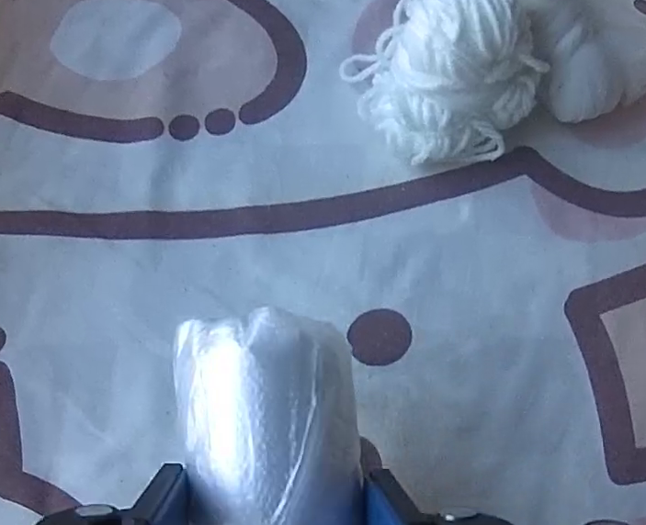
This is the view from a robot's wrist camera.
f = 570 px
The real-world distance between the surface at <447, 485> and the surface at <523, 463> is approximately 2.5 centimetres.
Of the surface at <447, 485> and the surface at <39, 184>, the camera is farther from the surface at <39, 184>.
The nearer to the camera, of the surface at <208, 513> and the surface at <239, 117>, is the surface at <208, 513>.
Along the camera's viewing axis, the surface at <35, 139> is 20.3 centimetres out.
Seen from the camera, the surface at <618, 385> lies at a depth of 16.6 centimetres.
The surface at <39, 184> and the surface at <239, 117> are 7.9 centimetres apart.
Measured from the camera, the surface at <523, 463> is 16.1 centimetres away.
